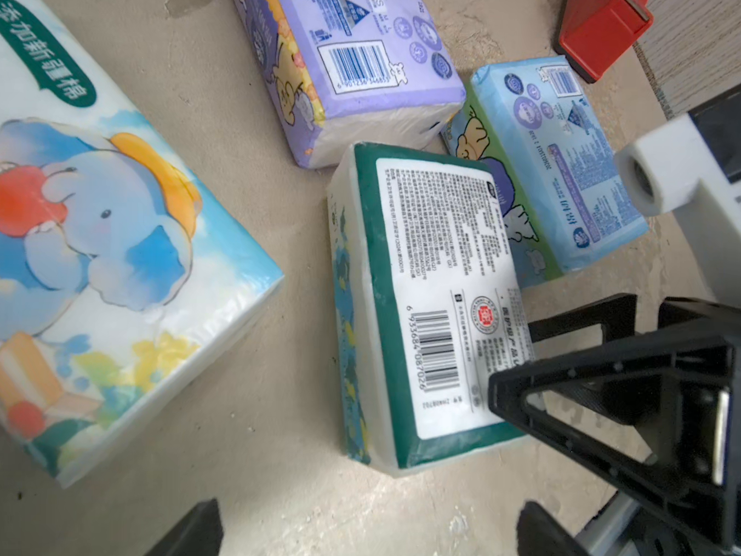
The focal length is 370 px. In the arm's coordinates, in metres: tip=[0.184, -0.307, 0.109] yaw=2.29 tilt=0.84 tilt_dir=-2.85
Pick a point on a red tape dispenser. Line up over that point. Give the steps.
Red tape dispenser: at (607, 18)
Where the gripper would land: (293, 446)
Gap right in the image ~ 0.247 m
Gap up in the image ~ 0.318 m
Image right, in the arm's axes = (cos(yaw), sin(yaw)) = (cos(2.29), sin(2.29)) = (-0.659, 0.752)
Image up, in the arm's axes = (-sin(yaw), cos(yaw)) = (-0.752, -0.659)
Move = gap right * image right + gap up * image up = 0.247 * (-0.659, 0.752) + 0.318 * (-0.752, -0.659) = (-0.402, -0.024) m
New position = tip + move = (0.184, -0.307) + (-0.402, -0.024) = (-0.218, -0.331) m
Distance to move = sqrt((-0.402)**2 + (-0.024)**2) = 0.403 m
Lined up to begin with (within 0.02 m)? 0.403 >= 0.02, so no
